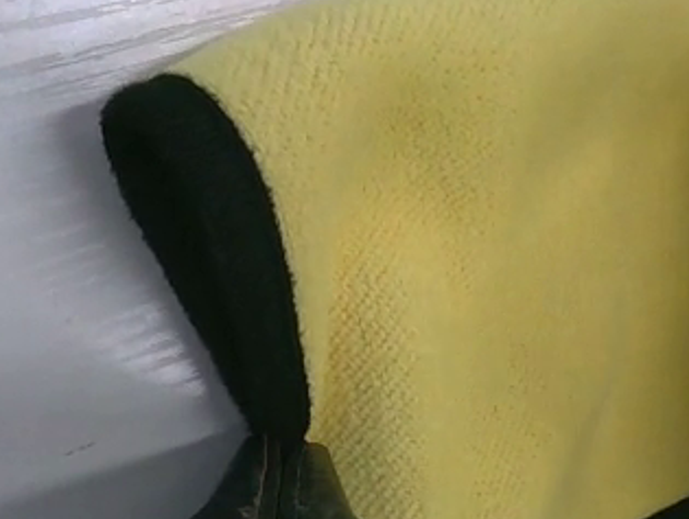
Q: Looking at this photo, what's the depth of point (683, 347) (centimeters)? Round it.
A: 20 centimeters
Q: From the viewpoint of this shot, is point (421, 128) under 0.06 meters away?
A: No
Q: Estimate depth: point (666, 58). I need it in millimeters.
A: 175 millimeters
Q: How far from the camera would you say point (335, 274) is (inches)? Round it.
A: 5 inches
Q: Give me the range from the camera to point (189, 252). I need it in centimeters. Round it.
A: 13 centimeters
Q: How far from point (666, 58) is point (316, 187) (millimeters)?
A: 86 millimeters
